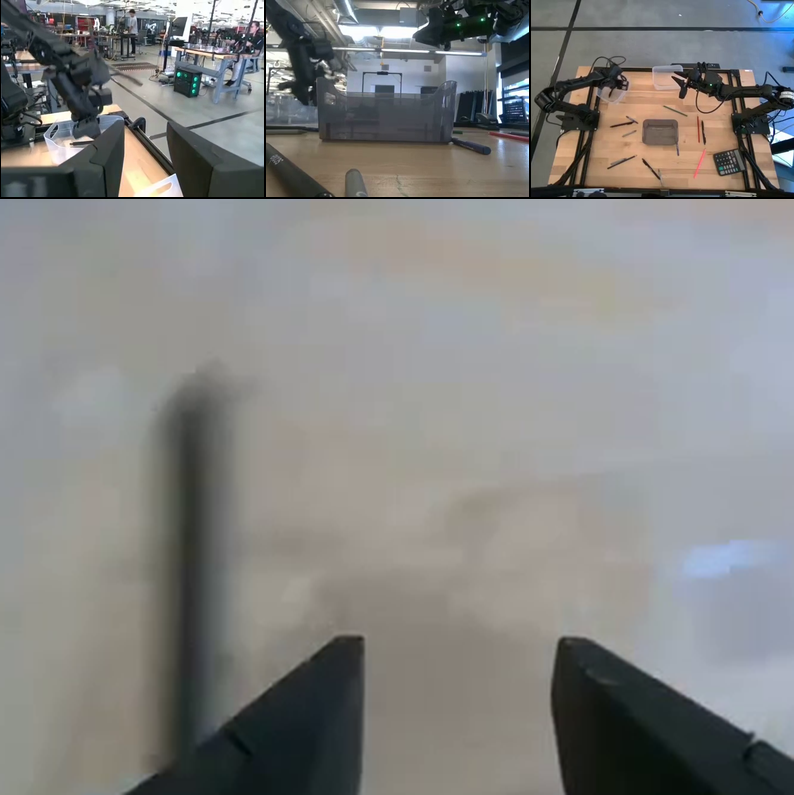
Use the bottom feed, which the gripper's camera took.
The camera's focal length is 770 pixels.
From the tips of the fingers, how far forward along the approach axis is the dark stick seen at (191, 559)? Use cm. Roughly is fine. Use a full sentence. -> Projected onto the approach axis, the distance from the fingertips to the dark stick seen at (191, 559) comes to 5 cm.
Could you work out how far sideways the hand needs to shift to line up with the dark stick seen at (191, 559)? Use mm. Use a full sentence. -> The off-center distance of the dark stick seen at (191, 559) from the gripper centerline is 52 mm left.
